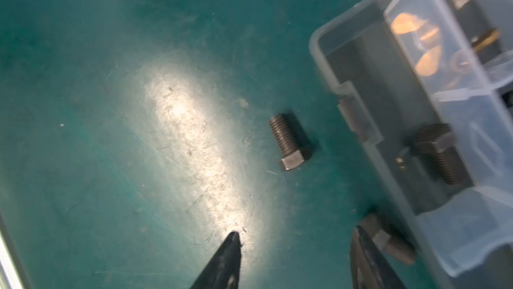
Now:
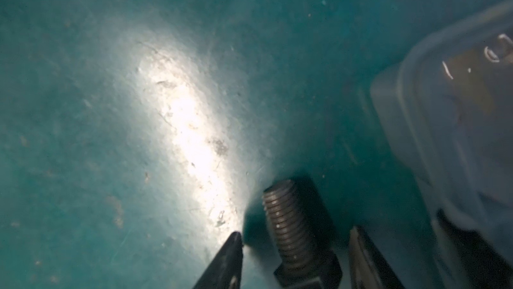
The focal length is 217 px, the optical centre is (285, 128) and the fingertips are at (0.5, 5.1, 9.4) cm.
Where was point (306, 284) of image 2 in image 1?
[293, 155]
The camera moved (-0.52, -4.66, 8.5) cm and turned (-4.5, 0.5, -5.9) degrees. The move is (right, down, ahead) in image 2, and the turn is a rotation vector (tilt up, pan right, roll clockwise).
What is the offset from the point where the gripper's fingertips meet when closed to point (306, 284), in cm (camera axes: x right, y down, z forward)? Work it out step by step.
Match in image 1: (293, 155)
Lens distortion: small
Without the rotation = (293, 155) rotated by (4.5, -0.5, 5.9) degrees = (289, 138)
Parallax in y = 138 - 284 = -146 px
Pixels from centre = 138 - 128 = 10 px
Depth = (focal length × move down - pixels from centre × move ahead) / parallax = (217 × (-4.66) - 10 × 8.5) / (-146) = (-1011.22 - 85) / (-146) = -1096.22 / (-146) = 7.5 cm
Right of the camera ≈ 0.7 cm
Down from the camera ≈ 5.1 cm
Offset = (right, down, depth) - fingertips = (0.7, 5.1, 7.5) - (0.5, 5.1, 9.4) = (0.2, 0.0, -1.9) cm
Is that point where the fingertips would close? yes
